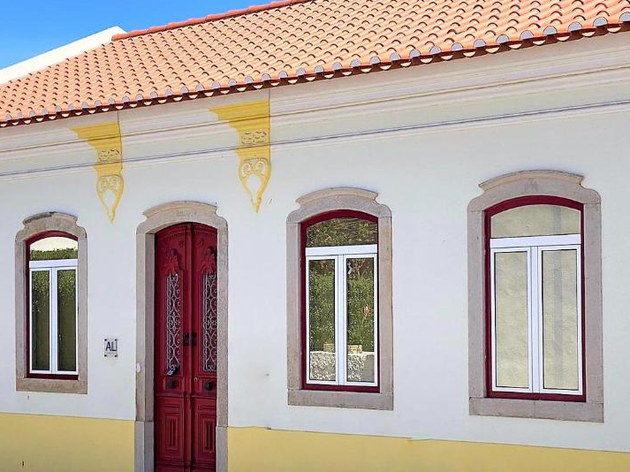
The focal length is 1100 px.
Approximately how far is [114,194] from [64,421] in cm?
254

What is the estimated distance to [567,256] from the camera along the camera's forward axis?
8968 millimetres

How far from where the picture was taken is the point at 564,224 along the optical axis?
896 centimetres

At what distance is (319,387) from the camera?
1025 centimetres

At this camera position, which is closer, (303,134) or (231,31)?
(303,134)

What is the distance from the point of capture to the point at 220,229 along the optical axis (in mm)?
10821

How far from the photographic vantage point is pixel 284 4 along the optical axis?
14322 mm

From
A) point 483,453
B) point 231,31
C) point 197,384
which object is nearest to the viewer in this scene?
point 483,453

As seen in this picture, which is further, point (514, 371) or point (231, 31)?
point (231, 31)

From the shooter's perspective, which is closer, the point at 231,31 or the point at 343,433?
the point at 343,433

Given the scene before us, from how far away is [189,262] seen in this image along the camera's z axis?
11253 mm

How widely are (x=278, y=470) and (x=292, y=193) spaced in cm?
262

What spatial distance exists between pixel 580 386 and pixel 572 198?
151 centimetres

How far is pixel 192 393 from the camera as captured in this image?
36.8 ft

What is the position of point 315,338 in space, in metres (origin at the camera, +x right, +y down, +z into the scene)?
(0.01, 0.97, 10.34)

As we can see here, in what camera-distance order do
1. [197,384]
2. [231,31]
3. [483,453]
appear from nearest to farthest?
[483,453] → [197,384] → [231,31]

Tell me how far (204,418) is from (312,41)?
13.4 ft

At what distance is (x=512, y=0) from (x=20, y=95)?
6357 mm

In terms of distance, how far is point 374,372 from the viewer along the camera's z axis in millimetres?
9979

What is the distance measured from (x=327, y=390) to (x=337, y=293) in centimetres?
91

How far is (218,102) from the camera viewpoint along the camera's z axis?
10733mm

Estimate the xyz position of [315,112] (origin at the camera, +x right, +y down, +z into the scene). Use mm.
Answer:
(8, -1139, 10212)

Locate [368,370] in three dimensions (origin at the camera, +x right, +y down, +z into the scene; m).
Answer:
(0.48, 1.23, 10.02)
